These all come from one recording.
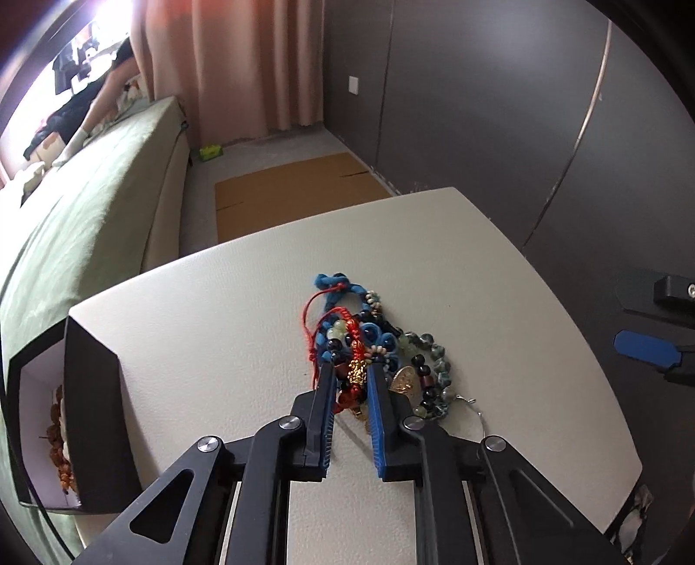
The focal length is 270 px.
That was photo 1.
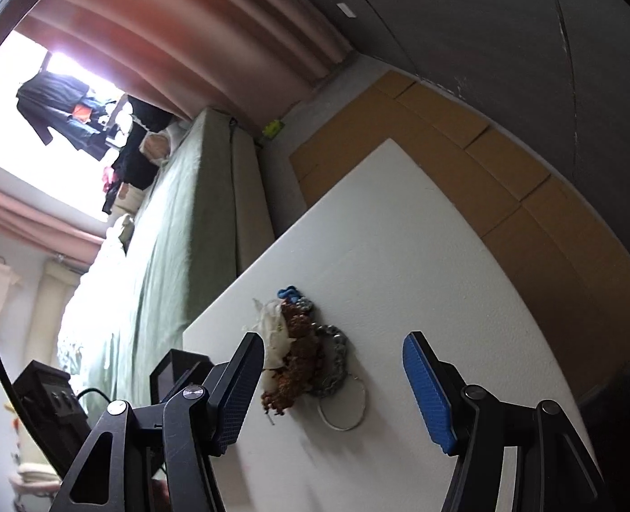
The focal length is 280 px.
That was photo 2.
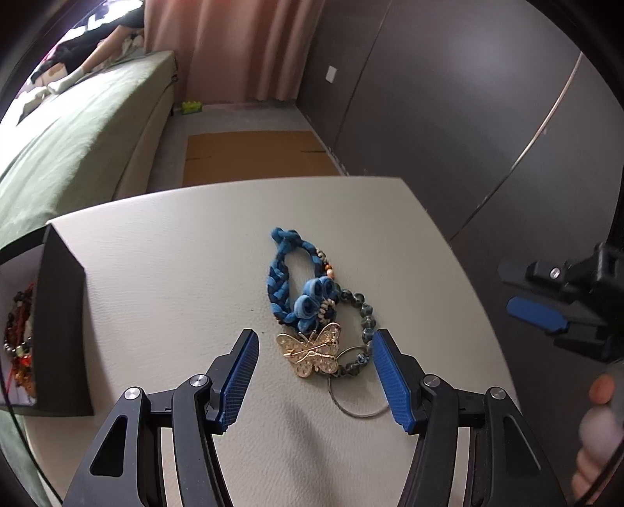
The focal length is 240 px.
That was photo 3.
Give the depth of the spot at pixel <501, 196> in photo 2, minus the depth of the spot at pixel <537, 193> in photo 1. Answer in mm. 115
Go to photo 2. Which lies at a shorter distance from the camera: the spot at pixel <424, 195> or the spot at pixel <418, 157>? spot at pixel <424, 195>
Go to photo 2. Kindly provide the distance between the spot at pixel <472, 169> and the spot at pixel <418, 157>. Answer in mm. 191
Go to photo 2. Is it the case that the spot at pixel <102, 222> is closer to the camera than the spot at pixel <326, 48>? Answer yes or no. No.
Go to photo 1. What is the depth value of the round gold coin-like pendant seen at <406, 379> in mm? 137
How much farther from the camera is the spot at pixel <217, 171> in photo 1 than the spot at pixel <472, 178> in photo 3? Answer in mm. 634
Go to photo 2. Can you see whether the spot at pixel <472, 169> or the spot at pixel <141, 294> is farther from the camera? spot at pixel <141, 294>
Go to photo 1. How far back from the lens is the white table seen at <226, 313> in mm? 170
